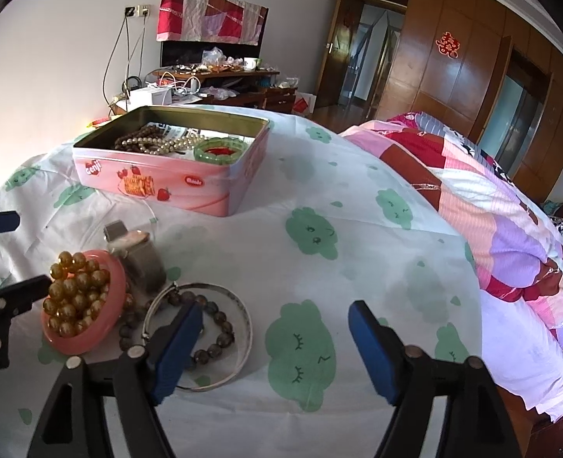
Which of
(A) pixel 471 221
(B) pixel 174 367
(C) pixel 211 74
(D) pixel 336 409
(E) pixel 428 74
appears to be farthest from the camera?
(E) pixel 428 74

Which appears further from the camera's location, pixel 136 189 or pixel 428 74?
pixel 428 74

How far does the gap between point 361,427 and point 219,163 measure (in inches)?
10.06

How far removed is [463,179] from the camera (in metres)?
0.537

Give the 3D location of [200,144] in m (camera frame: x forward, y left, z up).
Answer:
(0.255, 0.093, 0.099)

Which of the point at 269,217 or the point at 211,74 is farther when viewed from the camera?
the point at 211,74

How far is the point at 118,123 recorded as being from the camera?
0.237 meters

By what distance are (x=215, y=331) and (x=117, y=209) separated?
0.481 ft

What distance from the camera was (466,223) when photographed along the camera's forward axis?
410 mm

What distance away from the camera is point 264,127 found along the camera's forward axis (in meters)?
0.252

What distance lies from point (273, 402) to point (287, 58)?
2716mm

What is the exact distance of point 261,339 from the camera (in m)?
0.129

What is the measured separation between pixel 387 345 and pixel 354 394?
0.061 m

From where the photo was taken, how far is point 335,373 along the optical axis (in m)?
0.117

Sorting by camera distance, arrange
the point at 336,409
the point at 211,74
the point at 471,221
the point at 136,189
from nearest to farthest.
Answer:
1. the point at 336,409
2. the point at 136,189
3. the point at 471,221
4. the point at 211,74

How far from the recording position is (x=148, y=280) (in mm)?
127

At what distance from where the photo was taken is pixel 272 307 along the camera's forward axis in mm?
146

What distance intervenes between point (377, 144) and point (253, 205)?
0.465 metres

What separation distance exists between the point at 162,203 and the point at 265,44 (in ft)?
7.375

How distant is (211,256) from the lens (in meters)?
0.166

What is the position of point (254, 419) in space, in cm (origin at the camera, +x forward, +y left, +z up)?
(9.1, 1.3, -9.5)

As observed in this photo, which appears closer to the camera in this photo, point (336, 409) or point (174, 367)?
point (174, 367)

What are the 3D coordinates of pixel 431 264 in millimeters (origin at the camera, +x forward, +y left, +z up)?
(193, -144, -32)
